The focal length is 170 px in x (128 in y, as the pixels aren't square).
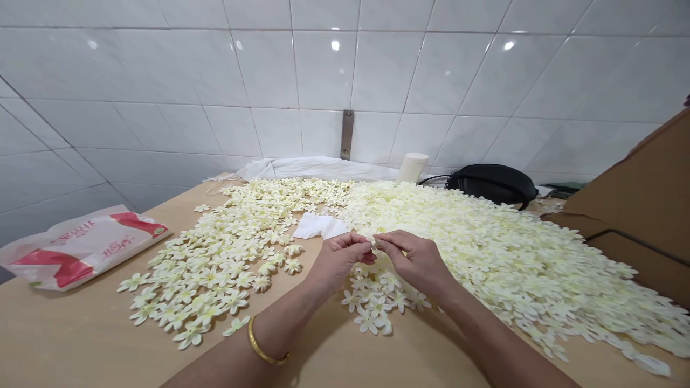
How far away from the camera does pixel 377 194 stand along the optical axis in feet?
1.554

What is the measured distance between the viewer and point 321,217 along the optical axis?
1.327 ft

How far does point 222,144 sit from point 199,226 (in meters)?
0.422

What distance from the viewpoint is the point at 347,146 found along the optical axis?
1.834ft

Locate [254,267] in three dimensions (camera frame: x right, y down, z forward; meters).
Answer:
(-0.148, 0.169, 0.296)

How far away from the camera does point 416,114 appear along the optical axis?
1.583 feet

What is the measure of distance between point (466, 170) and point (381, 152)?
10.69 inches

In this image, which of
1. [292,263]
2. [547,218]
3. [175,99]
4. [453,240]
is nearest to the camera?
[292,263]

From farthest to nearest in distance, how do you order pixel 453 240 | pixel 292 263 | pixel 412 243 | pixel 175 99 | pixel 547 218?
pixel 175 99, pixel 547 218, pixel 453 240, pixel 292 263, pixel 412 243

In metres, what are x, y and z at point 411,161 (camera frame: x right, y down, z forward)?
(0.201, -0.124, 0.472)

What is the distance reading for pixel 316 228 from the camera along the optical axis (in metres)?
0.382

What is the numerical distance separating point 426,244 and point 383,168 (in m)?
0.432

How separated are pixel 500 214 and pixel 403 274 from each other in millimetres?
365

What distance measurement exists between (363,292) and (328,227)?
0.175 m

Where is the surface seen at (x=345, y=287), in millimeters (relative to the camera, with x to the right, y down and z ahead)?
(9, 199, 274)

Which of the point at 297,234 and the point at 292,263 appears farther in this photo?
the point at 297,234

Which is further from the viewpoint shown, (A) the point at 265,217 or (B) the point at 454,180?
(B) the point at 454,180

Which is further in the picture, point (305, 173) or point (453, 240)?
point (305, 173)

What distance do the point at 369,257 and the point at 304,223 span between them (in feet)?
0.619

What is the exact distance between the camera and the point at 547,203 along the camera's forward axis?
1.852 ft

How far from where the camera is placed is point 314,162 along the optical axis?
1.844 ft

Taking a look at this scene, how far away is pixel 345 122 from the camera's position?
0.503 metres

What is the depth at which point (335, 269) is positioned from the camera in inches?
7.93
